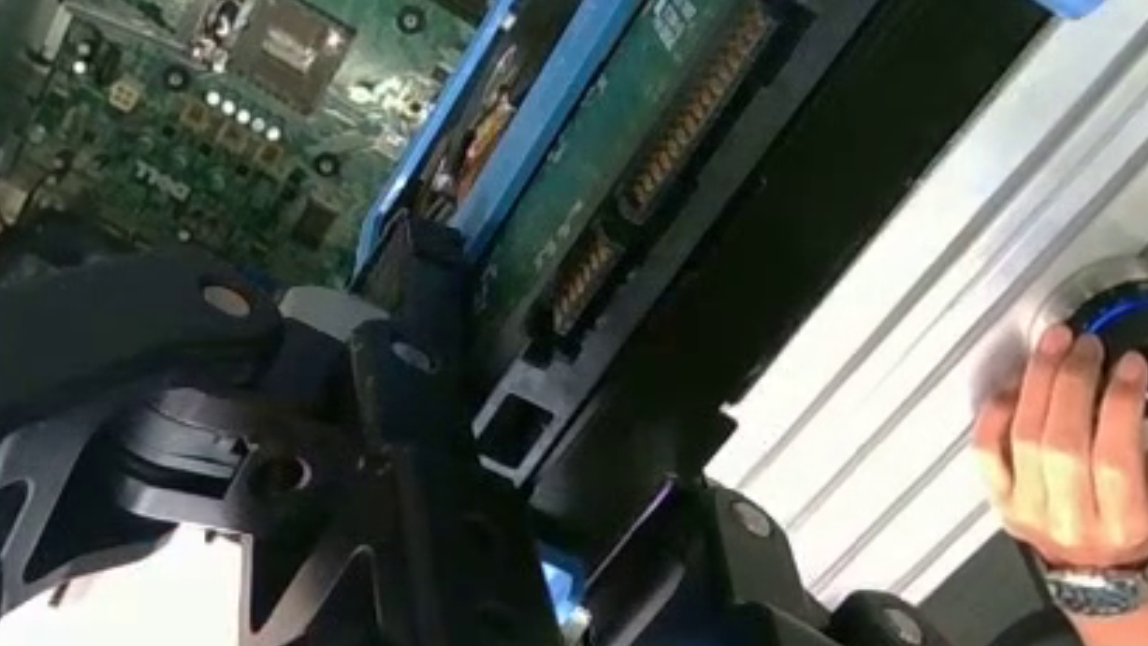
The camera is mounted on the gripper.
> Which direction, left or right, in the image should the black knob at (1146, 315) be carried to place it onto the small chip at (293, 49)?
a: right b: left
b
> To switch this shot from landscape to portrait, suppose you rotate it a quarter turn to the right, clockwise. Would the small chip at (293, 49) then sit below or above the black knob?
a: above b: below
a
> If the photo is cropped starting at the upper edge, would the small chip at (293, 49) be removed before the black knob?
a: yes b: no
a
